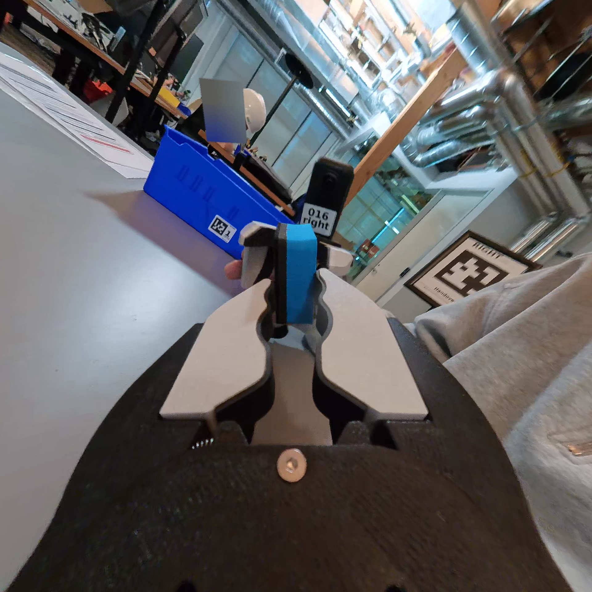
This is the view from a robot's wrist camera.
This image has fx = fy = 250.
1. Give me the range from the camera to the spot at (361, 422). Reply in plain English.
The spot at (361, 422) lies at roughly 6.1 centimeters from the camera.
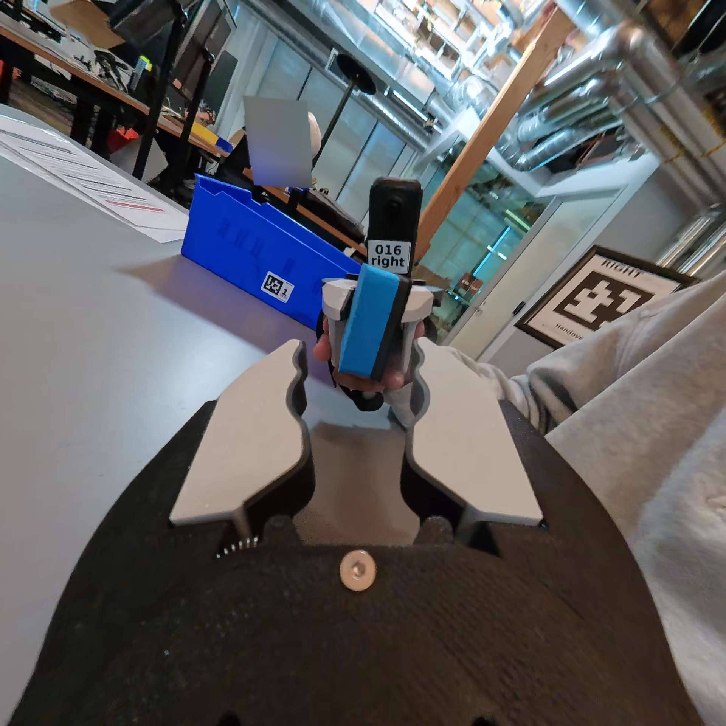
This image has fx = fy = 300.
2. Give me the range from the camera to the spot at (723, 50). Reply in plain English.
The spot at (723, 50) lies at roughly 174.0 centimeters from the camera.
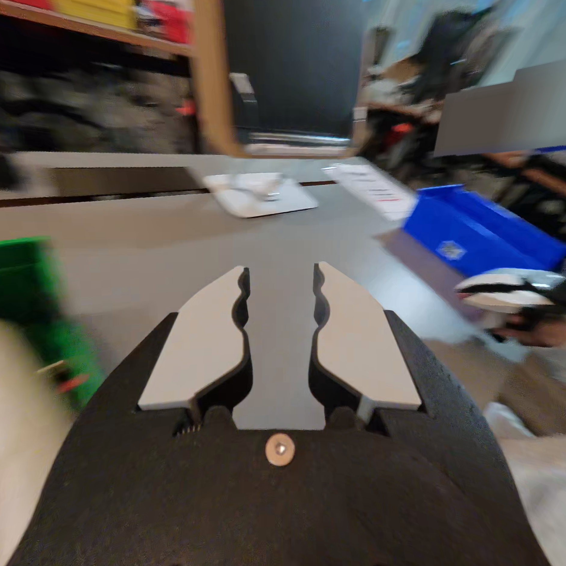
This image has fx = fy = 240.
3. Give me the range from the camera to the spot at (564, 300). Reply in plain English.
The spot at (564, 300) lies at roughly 31.5 centimeters from the camera.
